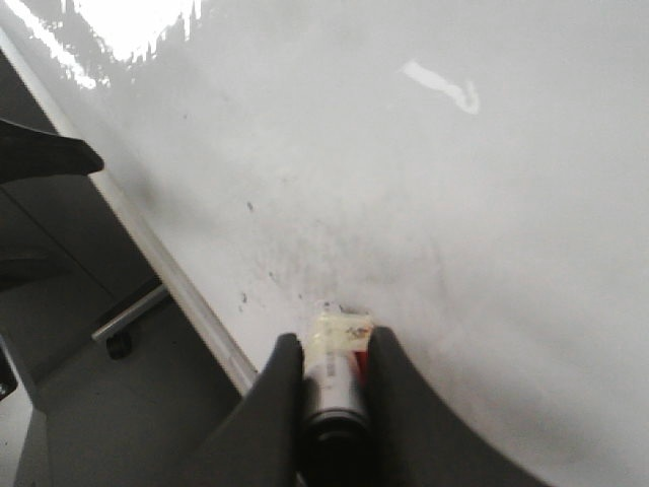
Prompt: Estimate the distance between the camera and the spot at pixel 625,390.
Response: 7 inches

Prompt: Give the depth of the marker located at 339,377 relative to the camera.
Response: 4 inches

Prompt: Give me the range from the camera to the caster located at 121,344.
Response: 52 inches

Prompt: I want to know how far the spot at pixel 242,431 is from the camera.
Response: 3 inches

Prompt: What distance separates the spot at pixel 260,429 from the camera?
Response: 3 inches

